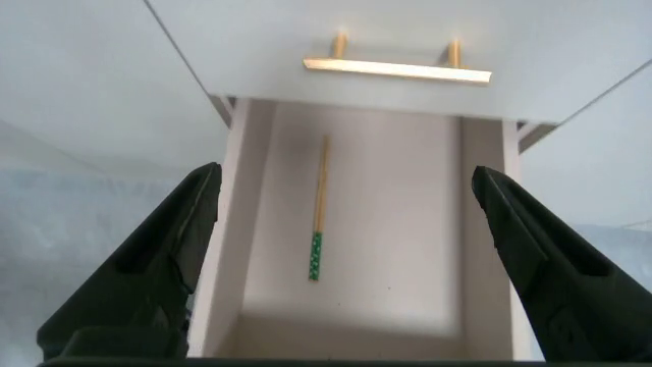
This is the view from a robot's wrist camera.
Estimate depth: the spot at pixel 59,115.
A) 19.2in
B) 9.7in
A
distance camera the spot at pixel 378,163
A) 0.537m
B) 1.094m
A
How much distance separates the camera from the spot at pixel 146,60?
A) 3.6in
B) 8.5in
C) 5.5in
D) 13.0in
D
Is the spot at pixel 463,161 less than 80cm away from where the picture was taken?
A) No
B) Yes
B
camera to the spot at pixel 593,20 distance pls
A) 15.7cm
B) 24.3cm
B
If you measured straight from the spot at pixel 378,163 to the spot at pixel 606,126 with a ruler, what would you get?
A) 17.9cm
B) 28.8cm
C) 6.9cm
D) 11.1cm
B
